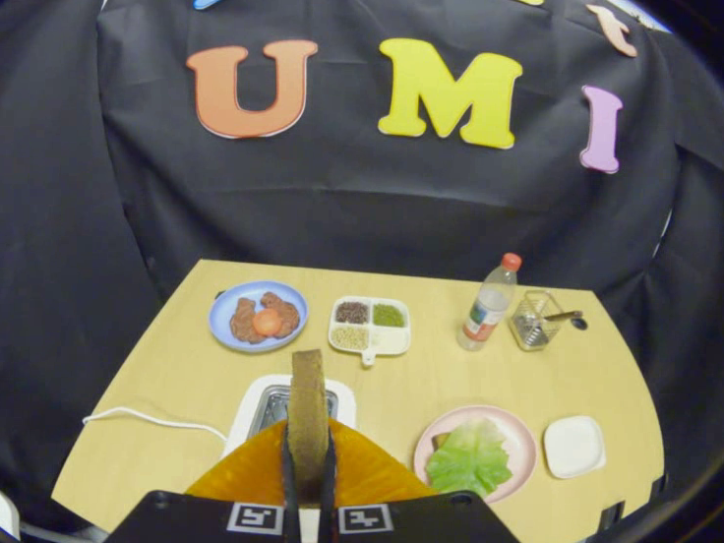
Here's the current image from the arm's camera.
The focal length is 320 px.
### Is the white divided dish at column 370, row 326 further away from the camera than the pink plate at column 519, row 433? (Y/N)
Y

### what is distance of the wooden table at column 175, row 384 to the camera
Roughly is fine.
roughly 0.44 meters

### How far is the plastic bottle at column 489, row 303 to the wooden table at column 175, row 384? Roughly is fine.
roughly 0.58 meters

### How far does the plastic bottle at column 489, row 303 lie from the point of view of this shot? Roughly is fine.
roughly 0.53 meters

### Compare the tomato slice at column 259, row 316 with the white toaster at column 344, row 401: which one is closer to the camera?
the white toaster

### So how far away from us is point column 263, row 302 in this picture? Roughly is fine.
roughly 0.64 meters

